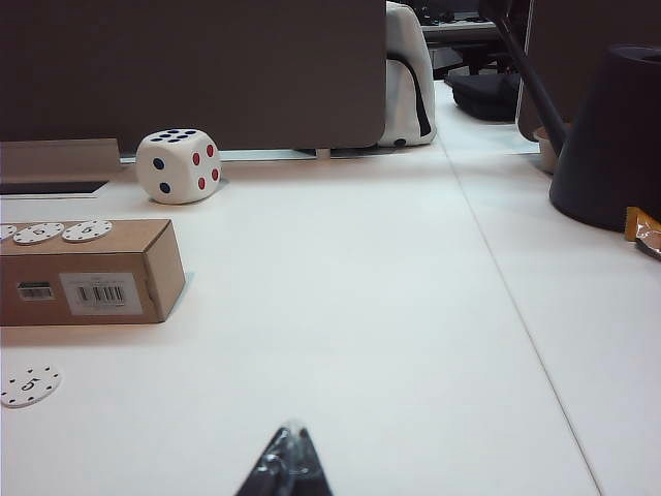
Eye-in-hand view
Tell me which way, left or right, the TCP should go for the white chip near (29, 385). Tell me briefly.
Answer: Should be left.
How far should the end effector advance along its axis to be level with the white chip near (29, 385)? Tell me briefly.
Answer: 16.3 cm forward.
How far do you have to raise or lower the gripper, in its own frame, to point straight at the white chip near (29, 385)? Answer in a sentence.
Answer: It's 17.3 cm down in the gripper's frame.
